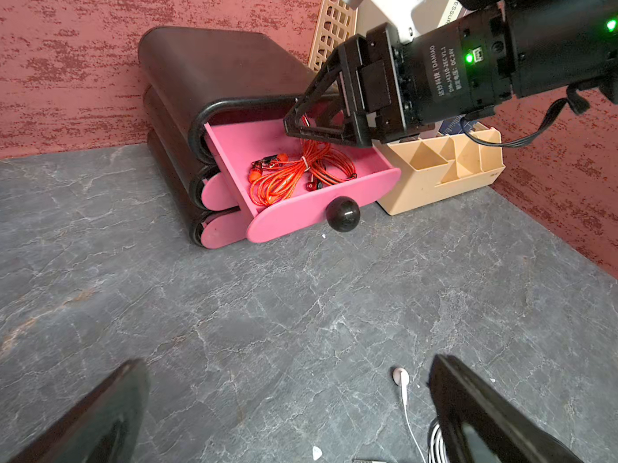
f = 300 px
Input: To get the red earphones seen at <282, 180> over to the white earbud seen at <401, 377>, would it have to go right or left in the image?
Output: right
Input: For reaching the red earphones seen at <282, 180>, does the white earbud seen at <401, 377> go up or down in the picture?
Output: up
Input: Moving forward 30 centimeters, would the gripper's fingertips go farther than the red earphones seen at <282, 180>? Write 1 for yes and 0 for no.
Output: 1
